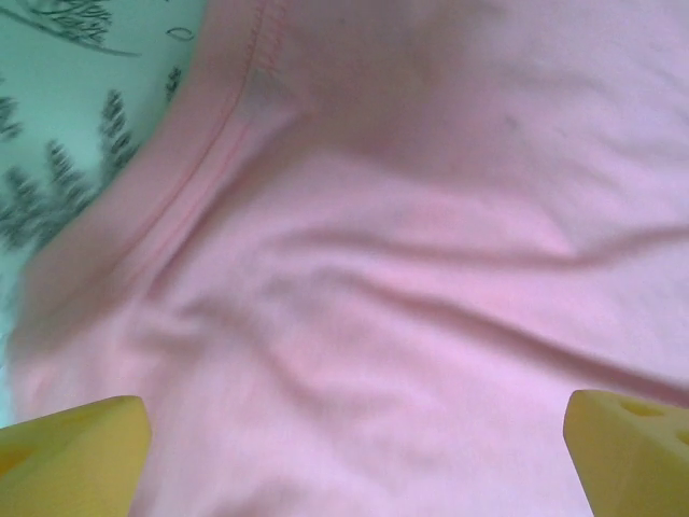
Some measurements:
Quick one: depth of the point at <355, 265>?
Roughly 14.7 centimeters.

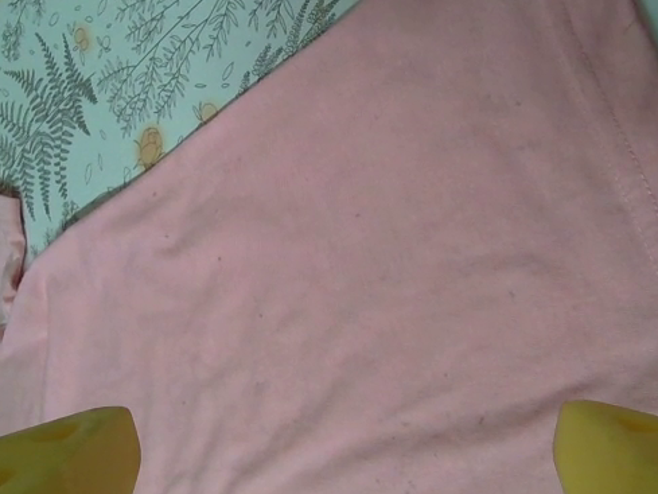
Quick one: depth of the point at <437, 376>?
Roughly 19.9 centimeters.

